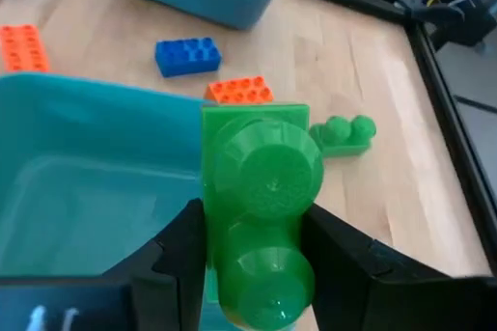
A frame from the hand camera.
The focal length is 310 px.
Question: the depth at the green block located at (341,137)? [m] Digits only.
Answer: 0.306

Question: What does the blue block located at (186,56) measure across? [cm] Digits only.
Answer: 3.7

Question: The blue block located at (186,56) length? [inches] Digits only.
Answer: 2.7

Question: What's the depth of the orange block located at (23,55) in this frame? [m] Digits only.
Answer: 0.270

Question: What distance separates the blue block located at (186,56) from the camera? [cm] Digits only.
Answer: 32.3

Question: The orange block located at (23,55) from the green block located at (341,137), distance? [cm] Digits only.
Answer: 29.9

